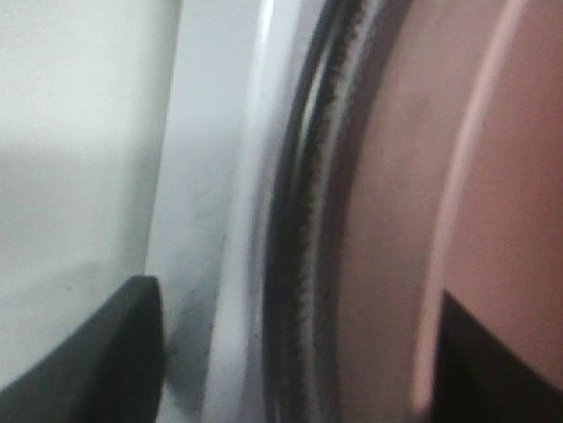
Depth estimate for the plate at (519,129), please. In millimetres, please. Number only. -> 150
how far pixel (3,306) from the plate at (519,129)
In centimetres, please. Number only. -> 11.6
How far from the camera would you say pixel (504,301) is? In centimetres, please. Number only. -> 15.7
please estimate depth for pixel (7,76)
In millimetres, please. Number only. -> 120
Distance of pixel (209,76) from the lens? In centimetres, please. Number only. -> 11.5
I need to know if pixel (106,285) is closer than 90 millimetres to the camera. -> no
